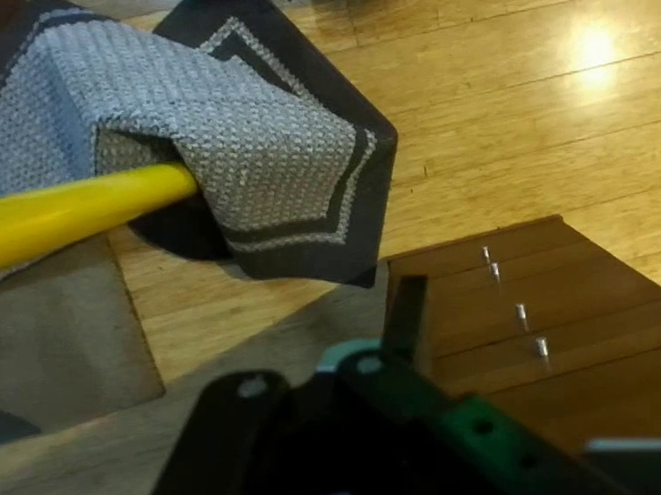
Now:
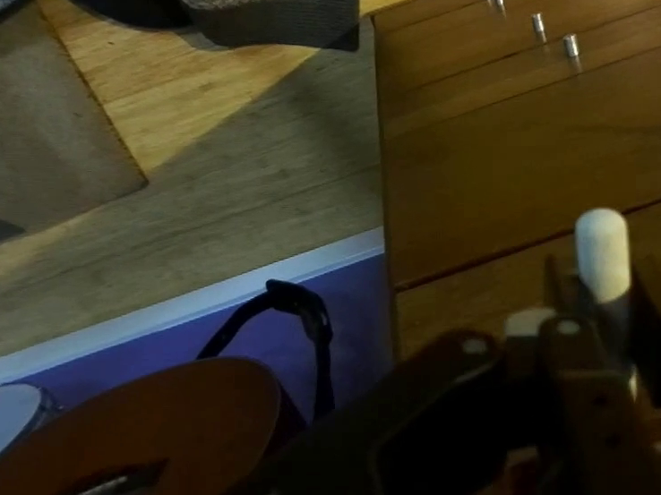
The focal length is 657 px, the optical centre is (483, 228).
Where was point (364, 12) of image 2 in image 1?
[382, 256]
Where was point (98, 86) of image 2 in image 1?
[140, 303]
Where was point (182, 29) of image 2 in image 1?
[223, 261]
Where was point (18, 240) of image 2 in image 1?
[32, 439]
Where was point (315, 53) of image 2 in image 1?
[335, 287]
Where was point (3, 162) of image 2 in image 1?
[39, 365]
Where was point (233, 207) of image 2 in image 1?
hidden
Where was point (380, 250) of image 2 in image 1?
hidden
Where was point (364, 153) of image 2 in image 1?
hidden
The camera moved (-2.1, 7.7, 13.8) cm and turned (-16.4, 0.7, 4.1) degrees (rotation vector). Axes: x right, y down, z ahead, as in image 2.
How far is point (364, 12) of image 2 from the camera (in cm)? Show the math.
Match in image 1: (382, 256)
Lens distortion: small
Corrected for the turn = (382, 256) rotated by (16.4, -0.7, -4.1) degrees = (366, 73)
Disparity in y = 73 - 12 = 61 px
Pixels from centre = 73 - 228 = -155 px
Depth = (focal length · move down - pixels from centre · move ahead) / disparity = (657 · 7.7 - (-155) · 13.8) / 61 = (5058.9 - (-2139)) / 61 = 7197.9 / 61 = 118.0 cm
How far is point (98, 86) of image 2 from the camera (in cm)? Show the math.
Match in image 1: (140, 303)
Lens distortion: small
Corrected for the turn = (140, 303) rotated by (16.4, -0.7, -4.1) degrees = (128, 139)
Disparity in y = 139 - 86 = 53 px
Pixels from centre = 139 - 228 = -89 px
Depth = (focal length · move down - pixels from centre · move ahead) / disparity = (657 · 7.7 - (-89) · 13.8) / 53 = (5058.9 - (-1228.2)) / 53 = 6287.1 / 53 = 118.6 cm
